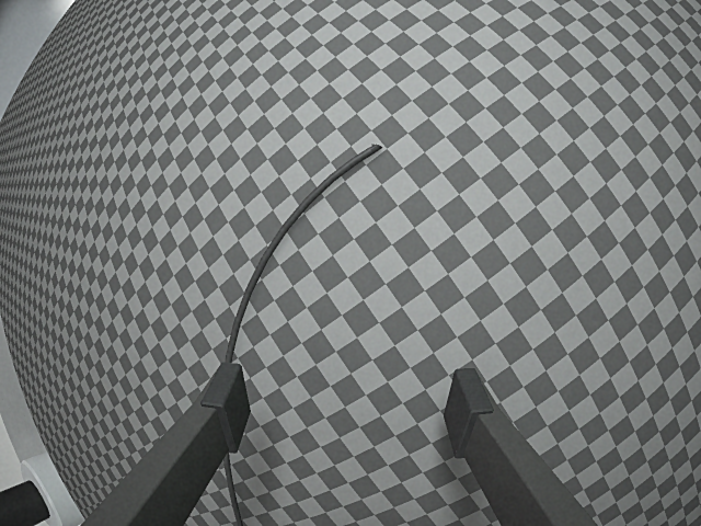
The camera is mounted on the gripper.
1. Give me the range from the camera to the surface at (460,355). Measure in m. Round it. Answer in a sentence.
Along the camera's viewing axis, the surface at (460,355) is 0.12 m out.
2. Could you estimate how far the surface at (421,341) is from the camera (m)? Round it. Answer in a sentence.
The surface at (421,341) has a depth from the camera of 0.12 m.
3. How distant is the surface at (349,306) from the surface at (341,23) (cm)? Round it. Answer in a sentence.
From the surface at (341,23) to the surface at (349,306) it is 13 cm.
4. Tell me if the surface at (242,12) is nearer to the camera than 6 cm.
Nope.
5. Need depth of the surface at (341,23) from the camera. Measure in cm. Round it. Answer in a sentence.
The surface at (341,23) appears at a camera distance of 13 cm.
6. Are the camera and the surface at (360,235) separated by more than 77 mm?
Yep.
